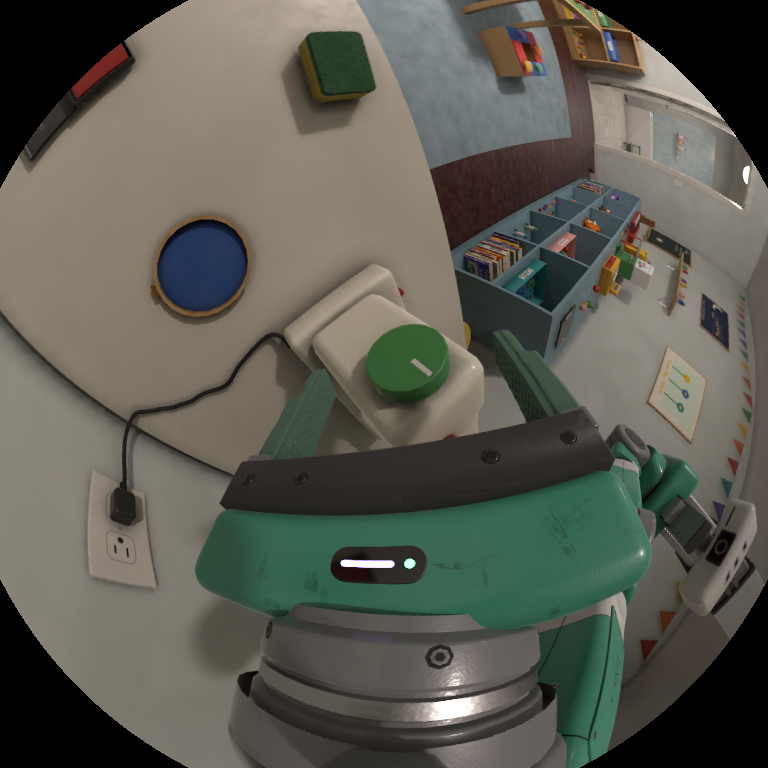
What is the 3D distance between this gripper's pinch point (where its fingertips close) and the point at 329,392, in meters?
0.051

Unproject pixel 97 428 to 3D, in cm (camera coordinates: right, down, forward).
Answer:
(-36.6, 5.7, 18.1)

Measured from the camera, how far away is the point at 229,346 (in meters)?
0.288

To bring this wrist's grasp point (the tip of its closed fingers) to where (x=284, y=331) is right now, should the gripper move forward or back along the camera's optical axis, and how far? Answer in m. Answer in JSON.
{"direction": "forward", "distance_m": 0.159}

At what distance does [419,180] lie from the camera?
289 mm

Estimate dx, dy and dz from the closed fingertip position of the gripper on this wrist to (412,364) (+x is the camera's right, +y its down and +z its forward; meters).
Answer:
(0.006, -0.003, 0.041)

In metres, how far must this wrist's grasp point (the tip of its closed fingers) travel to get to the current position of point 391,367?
0.047

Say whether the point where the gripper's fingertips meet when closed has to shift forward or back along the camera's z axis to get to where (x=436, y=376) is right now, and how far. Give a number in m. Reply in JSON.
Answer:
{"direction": "forward", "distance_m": 0.030}

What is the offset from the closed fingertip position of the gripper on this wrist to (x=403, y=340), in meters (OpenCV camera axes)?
(0.001, -0.024, 0.057)

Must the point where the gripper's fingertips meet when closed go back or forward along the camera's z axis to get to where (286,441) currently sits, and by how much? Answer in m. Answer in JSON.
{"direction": "back", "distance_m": 0.046}

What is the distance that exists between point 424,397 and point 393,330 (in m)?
0.066

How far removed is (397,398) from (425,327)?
0.064 m

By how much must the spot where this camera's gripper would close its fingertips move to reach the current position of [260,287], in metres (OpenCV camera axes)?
(-0.162, -0.103, 0.119)

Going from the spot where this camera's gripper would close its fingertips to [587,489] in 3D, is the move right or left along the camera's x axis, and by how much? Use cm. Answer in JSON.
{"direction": "right", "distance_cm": 2.6}

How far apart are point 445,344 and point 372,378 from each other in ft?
0.202

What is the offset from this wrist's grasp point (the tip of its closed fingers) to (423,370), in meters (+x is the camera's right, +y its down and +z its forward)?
(0.013, 0.002, 0.034)

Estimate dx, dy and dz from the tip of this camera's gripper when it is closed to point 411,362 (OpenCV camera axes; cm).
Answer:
(0.6, -0.5, 4.3)

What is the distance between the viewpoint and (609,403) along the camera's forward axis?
1040mm

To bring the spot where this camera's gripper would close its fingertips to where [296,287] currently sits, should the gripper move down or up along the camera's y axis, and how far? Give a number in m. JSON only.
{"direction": "up", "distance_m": 0.110}

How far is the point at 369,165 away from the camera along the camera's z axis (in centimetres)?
24.3
